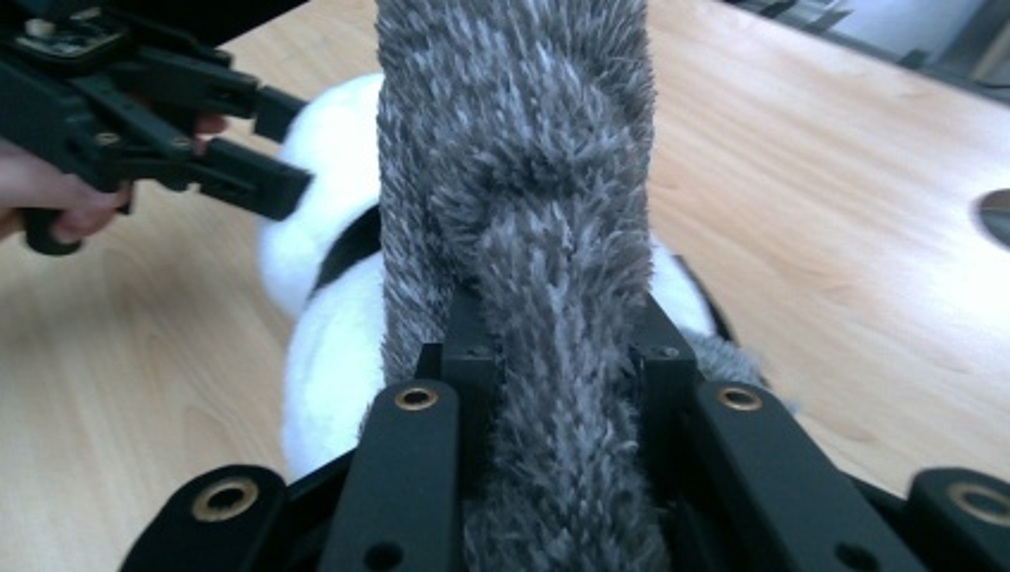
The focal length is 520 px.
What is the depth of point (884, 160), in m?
0.304
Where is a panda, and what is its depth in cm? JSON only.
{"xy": [327, 346], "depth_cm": 14.7}
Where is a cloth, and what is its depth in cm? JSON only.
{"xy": [525, 153], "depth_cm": 8.1}
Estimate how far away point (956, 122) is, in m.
0.315
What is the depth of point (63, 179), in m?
0.197
